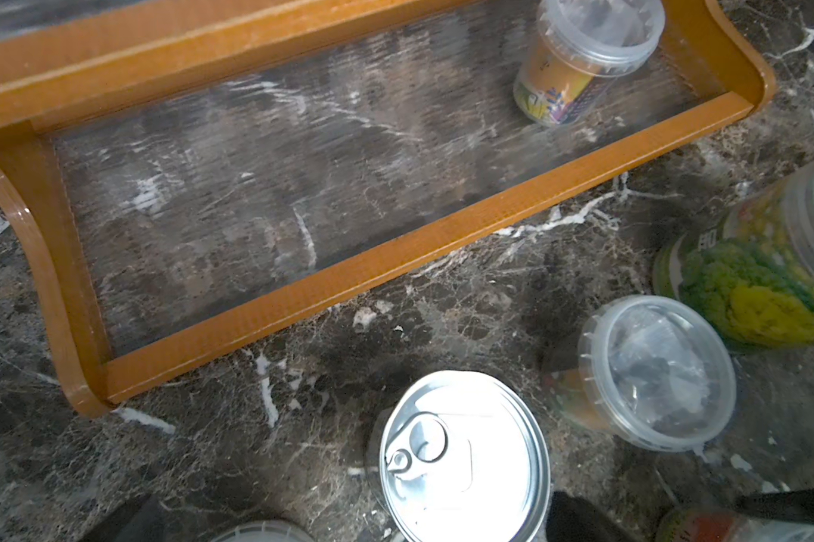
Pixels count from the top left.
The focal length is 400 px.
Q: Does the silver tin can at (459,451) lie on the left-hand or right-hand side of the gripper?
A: Right
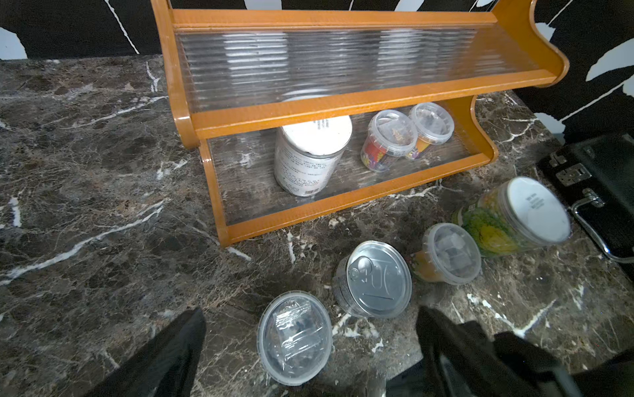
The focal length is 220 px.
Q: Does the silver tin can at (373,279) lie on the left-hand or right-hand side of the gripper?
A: Right
